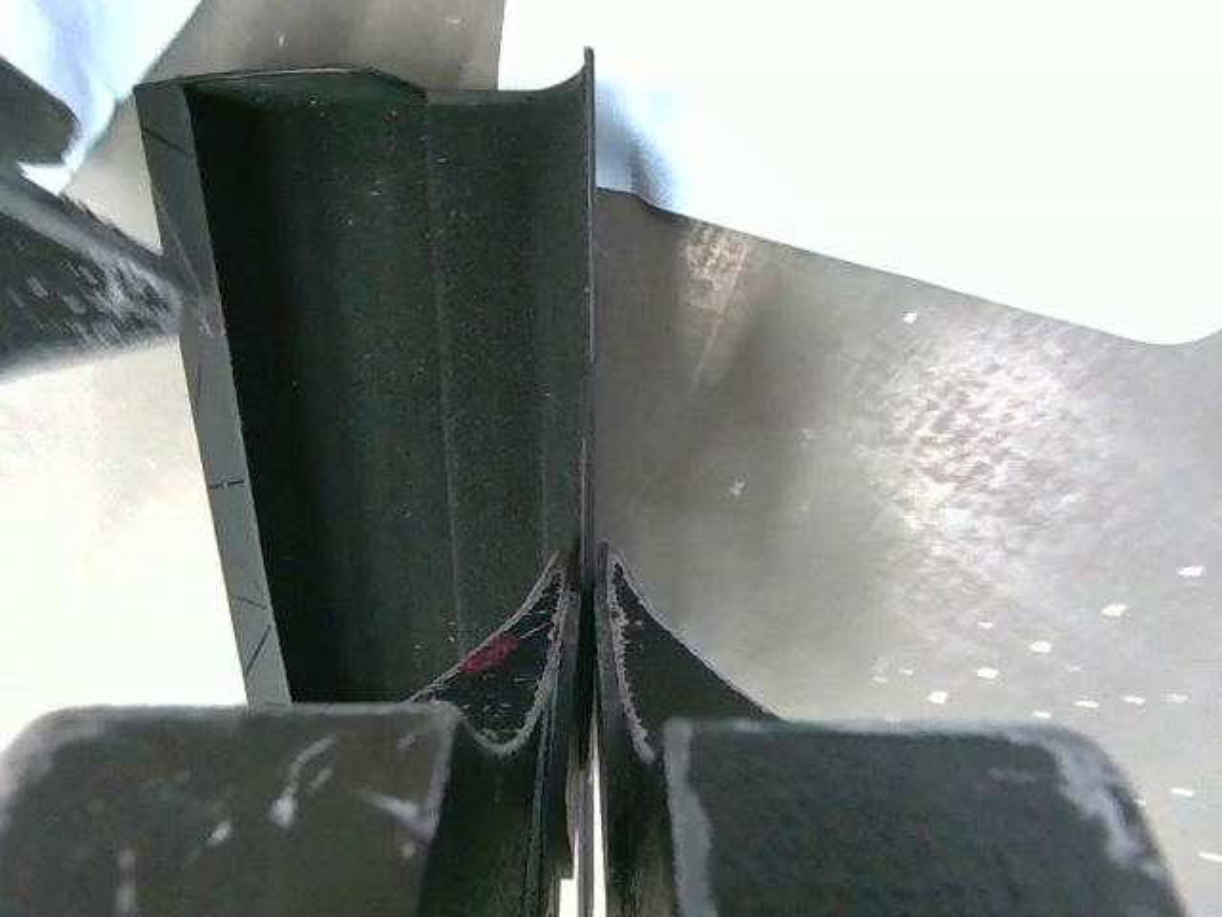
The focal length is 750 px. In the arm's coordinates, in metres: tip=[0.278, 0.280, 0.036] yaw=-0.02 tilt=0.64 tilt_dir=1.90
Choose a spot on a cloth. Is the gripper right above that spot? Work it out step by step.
Cloth: pixel (1003, 151)
Where the gripper would land: (617, 528)
Gap right in the picture: about 0.068 m
Gap up in the picture: about 0.077 m
Picture right, in the arm's axes = (cos(yaw), sin(yaw)) = (cos(-0.02), sin(-0.02)) = (1.000, -0.020)
Picture up, in the arm's axes = (-sin(yaw), cos(yaw)) = (0.020, 1.000)
Move = gap right * picture right + gap up * picture up = 0.068 * (1.000, -0.020) + 0.077 * (0.020, 1.000) = (0.070, 0.076) m
Goal = tip + move = (0.278, 0.280) + (0.070, 0.076) = (0.348, 0.356) m
Distance to move = sqrt(0.070^2 + 0.076^2) = 0.103 m
Lined up (within 0.02 m)? 0.103 >= 0.02, so no
